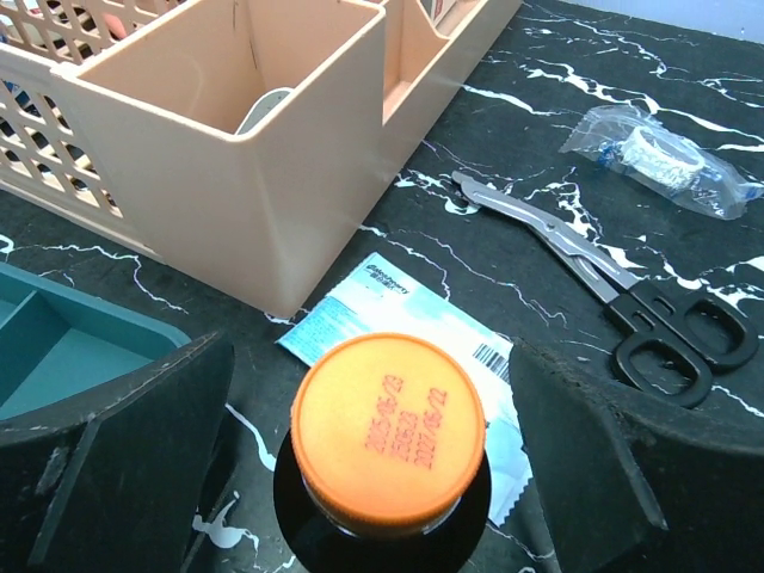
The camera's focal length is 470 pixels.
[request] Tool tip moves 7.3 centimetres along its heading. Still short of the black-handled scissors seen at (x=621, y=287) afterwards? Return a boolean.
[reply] False
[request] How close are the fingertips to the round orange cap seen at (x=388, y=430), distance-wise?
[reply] Roughly 8.4 centimetres
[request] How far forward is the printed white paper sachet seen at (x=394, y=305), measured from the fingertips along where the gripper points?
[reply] Roughly 3.7 centimetres
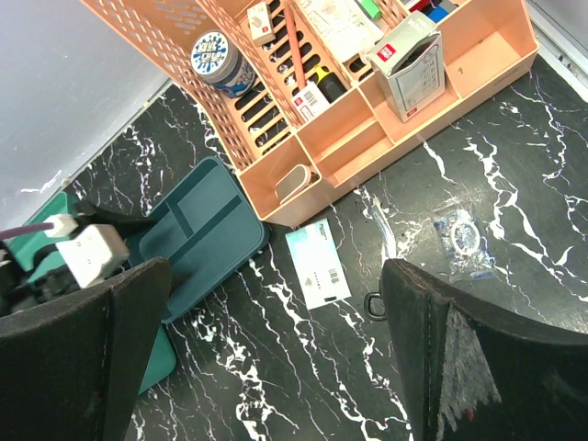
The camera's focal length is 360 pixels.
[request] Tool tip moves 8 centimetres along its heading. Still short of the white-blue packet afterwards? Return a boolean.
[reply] True
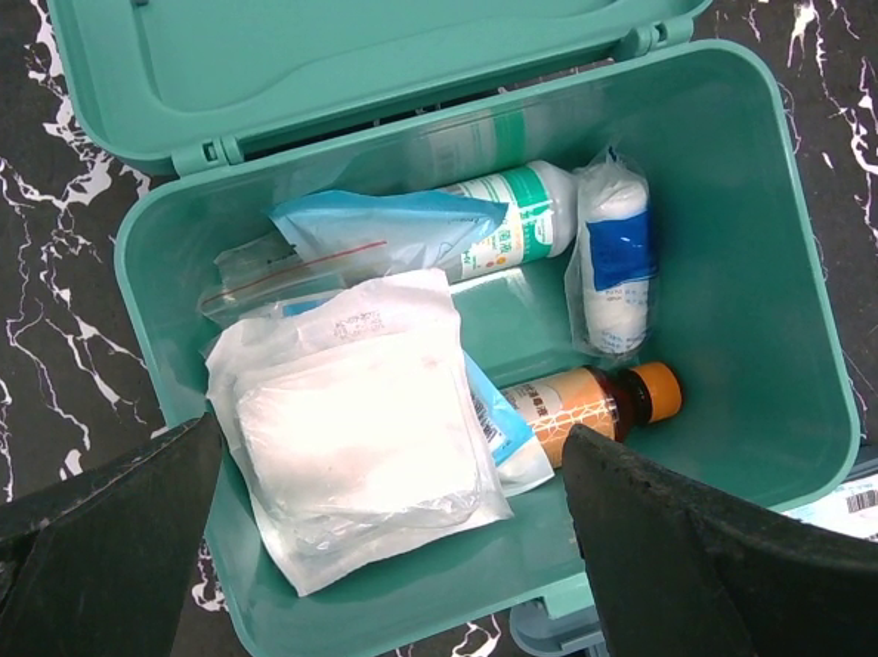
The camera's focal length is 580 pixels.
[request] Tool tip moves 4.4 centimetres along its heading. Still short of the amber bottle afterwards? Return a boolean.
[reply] True
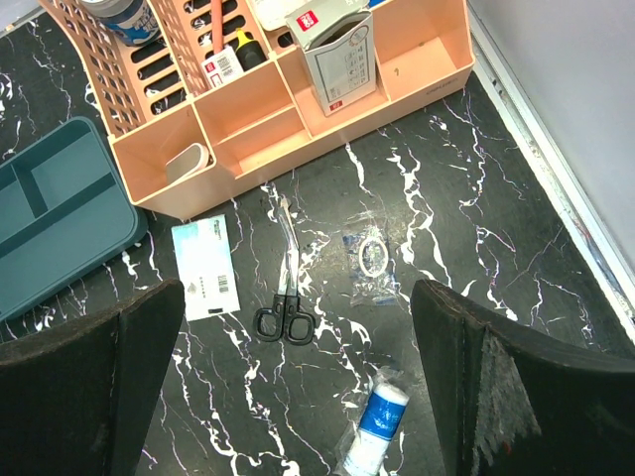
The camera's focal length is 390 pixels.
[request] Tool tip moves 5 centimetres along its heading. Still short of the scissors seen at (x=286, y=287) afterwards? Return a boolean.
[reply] True
